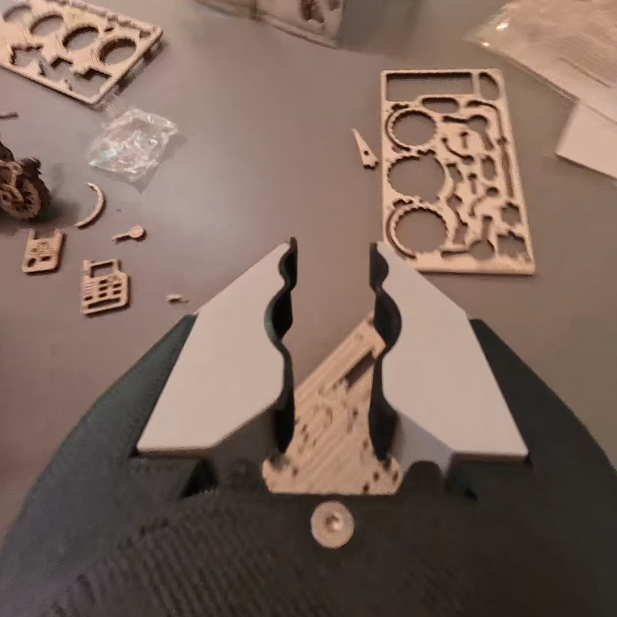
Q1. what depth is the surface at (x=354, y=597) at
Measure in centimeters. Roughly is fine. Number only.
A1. 5

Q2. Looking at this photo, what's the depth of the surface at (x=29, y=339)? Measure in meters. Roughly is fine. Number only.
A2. 0.24

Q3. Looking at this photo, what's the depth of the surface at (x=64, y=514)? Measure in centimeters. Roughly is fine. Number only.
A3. 6

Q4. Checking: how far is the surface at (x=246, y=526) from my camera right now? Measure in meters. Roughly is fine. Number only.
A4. 0.05

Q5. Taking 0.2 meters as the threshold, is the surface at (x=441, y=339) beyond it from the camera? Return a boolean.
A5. false

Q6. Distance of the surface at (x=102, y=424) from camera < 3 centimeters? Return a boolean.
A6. false

